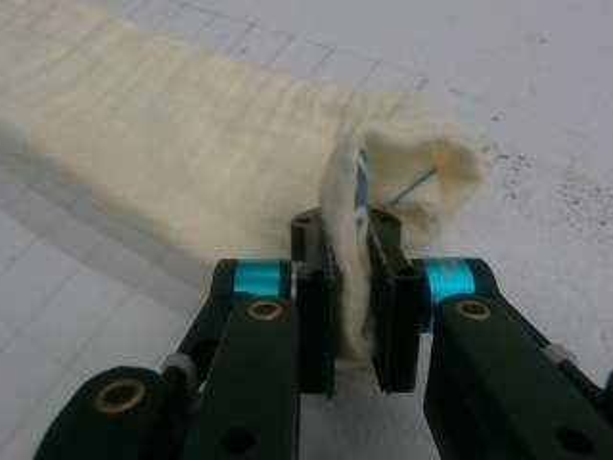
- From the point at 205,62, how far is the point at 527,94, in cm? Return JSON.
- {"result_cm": 11.2}
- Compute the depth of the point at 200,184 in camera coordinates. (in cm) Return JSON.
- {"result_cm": 12.5}
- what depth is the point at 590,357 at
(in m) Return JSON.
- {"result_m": 0.100}
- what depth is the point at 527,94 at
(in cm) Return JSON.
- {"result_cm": 14.6}
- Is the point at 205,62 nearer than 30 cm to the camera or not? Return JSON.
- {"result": true}
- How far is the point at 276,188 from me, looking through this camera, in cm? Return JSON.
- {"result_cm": 11.3}
